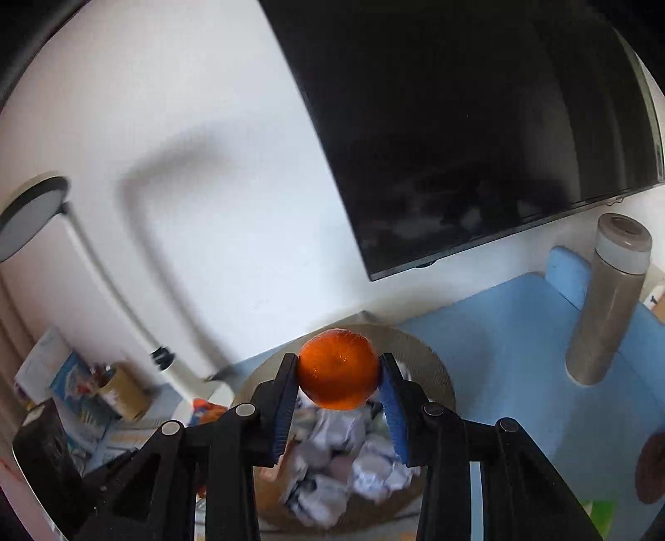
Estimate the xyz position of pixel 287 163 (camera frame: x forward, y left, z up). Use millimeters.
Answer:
(270, 50, 143)

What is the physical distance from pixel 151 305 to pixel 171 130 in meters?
0.298

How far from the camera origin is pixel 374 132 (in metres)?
0.167

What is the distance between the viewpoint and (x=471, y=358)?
29.6 cm

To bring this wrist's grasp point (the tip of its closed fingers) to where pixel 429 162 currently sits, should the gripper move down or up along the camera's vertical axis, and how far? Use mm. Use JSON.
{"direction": "up", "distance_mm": 136}

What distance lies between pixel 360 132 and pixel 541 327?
0.348 meters

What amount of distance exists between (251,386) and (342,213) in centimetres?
25.4

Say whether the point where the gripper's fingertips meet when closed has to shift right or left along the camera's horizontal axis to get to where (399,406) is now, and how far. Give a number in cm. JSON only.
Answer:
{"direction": "right", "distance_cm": 2.2}

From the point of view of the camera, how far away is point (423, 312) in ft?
1.304

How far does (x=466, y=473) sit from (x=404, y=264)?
0.210m

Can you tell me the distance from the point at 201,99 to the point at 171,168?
0.100 m

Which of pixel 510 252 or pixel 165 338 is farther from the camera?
pixel 165 338

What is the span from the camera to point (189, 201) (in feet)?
0.945

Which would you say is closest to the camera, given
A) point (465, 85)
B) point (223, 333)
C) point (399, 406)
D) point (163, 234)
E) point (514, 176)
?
point (399, 406)

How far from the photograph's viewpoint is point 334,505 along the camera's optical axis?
166mm

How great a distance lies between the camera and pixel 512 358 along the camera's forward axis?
0.265 metres

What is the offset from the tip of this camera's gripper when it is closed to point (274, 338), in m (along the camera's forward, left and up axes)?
(0.288, 0.095, -0.050)

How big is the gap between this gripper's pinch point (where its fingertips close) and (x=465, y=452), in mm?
86

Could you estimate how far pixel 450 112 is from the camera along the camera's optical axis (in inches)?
5.91

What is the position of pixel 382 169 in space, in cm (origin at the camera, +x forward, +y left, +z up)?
(18.4, -4.1, 9.2)

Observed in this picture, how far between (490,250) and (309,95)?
32.7cm

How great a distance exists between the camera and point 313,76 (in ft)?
0.466

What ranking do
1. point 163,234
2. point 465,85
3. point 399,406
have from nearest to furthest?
point 399,406 → point 465,85 → point 163,234

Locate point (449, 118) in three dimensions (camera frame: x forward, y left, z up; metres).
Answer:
(0.153, -0.092, 0.132)

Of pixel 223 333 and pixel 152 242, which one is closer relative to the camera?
pixel 152 242

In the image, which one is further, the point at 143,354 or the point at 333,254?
the point at 143,354

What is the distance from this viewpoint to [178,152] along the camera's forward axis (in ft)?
0.824
